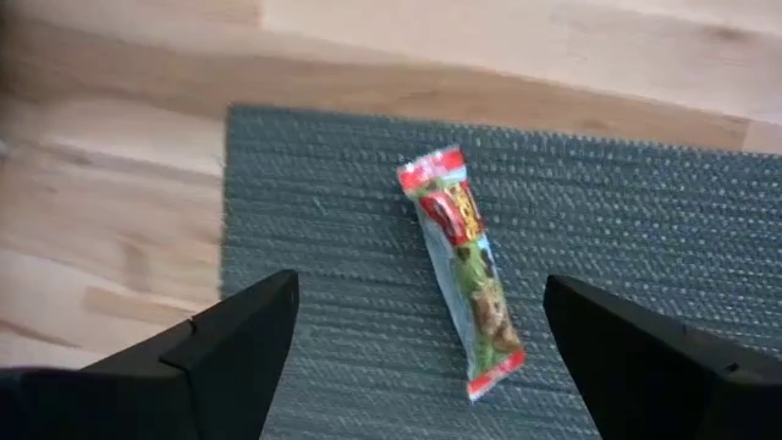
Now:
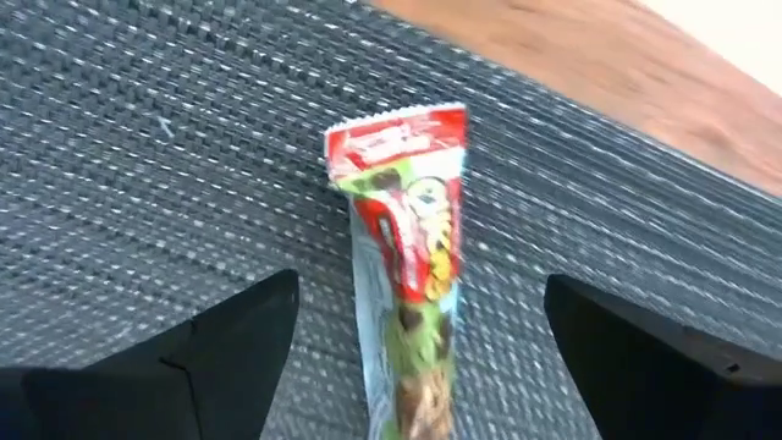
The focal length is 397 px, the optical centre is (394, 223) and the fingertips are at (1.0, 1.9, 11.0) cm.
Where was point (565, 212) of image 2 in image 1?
[534, 185]
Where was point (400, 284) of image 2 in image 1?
[452, 236]
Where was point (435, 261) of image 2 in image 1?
[468, 221]
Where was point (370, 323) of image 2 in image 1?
[445, 276]
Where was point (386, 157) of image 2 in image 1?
[428, 178]
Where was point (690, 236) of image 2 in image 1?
[609, 177]
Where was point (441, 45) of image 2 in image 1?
[438, 125]
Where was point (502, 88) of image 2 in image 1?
[475, 134]
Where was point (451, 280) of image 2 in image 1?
[481, 230]
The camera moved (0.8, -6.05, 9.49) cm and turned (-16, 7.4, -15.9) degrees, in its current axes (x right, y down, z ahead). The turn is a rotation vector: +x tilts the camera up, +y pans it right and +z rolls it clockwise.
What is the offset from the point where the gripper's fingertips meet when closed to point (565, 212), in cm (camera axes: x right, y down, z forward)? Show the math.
Same point in image 1: (534, 185)
Lens distortion: small
With the camera's turn undone = (534, 185) rotated by (16, -7.4, 15.9) degrees = (505, 107)
Disparity in y = 107 - 212 = -105 px
Pixels from centre = 107 - 223 = -116 px
Depth = (focal length · move down - pixels from centre · move ahead) / disparity = (397 · (-6.05) - (-116) · 9.49) / (-105) = (-2401.85 - (-1100.84)) / (-105) = -1301.01 / (-105) = 12.4 cm
Right of the camera = (x - centre x) · depth / focal length = (565 - 394) · 12.4 / 397 = 5.3 cm
Down from the camera = (y - centre y) · depth / focal length = (212 - 223) · 12.4 / 397 = -0.3 cm
Offset = (right, down, depth) - fingertips = (5.3, -0.3, 12.4) - (1.0, 1.9, 11.0) = (4.3, -2.2, 1.4) cm
If I closed now, would that point be between the fingertips? no
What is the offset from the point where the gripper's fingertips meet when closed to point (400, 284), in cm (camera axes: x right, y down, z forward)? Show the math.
Same point in image 1: (452, 236)
Lens distortion: small
With the camera's turn undone = (452, 236) rotated by (16, -7.4, 15.9) degrees = (411, 134)
Disparity in y = 134 - 284 = -150 px
Pixels from centre = 134 - 223 = -89 px
Depth = (focal length · move down - pixels from centre · move ahead) / disparity = (397 · (-6.05) - (-89) · 9.49) / (-150) = (-2401.85 - (-844.61)) / (-150) = -1557.24 / (-150) = 10.4 cm
Right of the camera = (x - centre x) · depth / focal length = (400 - 394) · 10.4 / 397 = 0.2 cm
Down from the camera = (y - centre y) · depth / focal length = (284 - 223) · 10.4 / 397 = 1.6 cm
Offset = (right, down, depth) - fingertips = (0.2, 1.6, 10.4) - (1.0, 1.9, 11.0) = (-0.8, -0.3, -0.6) cm
If I closed now, would that point be between the fingertips? yes
